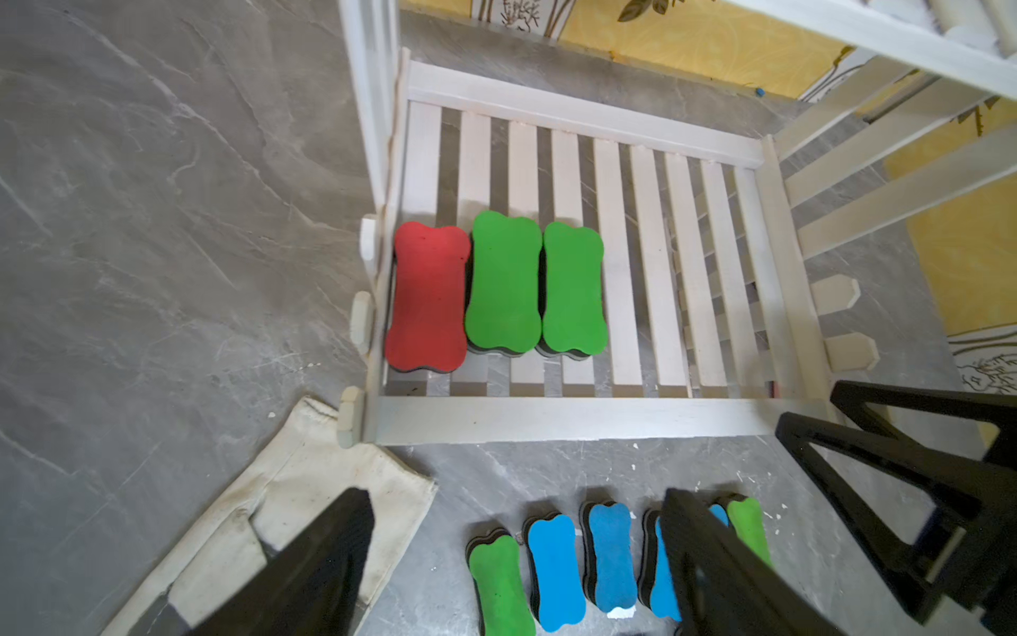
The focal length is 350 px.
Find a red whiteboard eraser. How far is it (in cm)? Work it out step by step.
Pixel: (428, 298)
Endpoints: (423, 367), (437, 228)
Size in the image = sqrt((437 - 423)^2 + (367 - 228)^2) = 140 px
Actual size ≈ 6.6 cm
Depth = focal length * actual size / size in the image = 350 * 6.6 / 140 = 16.5 cm
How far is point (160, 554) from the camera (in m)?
0.235
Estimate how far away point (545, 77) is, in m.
0.440
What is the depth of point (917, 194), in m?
0.196
